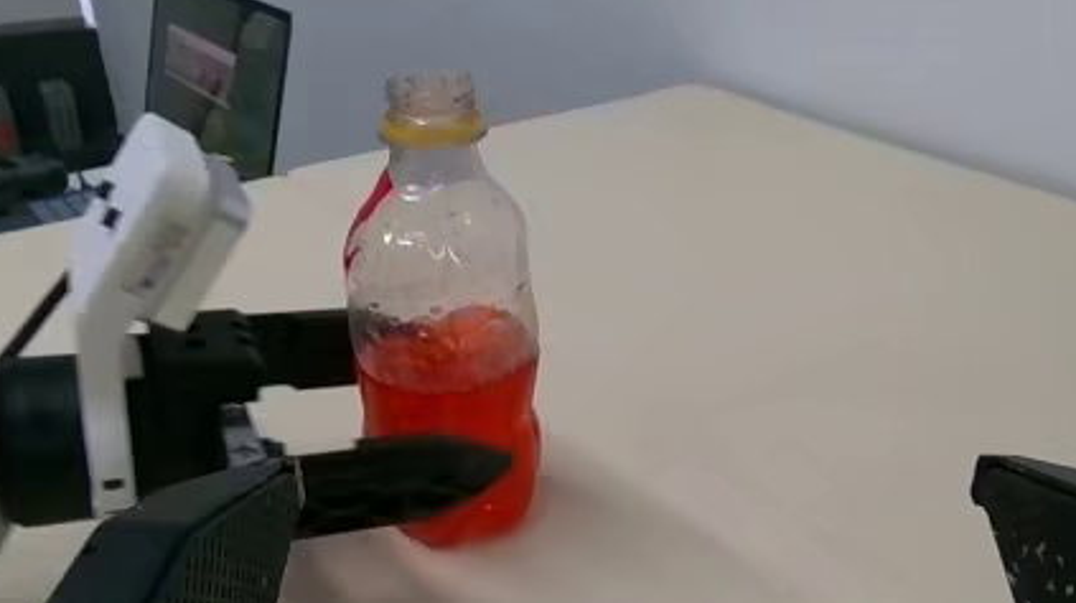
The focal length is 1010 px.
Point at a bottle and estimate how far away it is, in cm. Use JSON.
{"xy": [436, 255], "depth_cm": 29.1}
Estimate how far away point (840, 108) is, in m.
0.750
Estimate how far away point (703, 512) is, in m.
0.362
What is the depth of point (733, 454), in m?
0.390
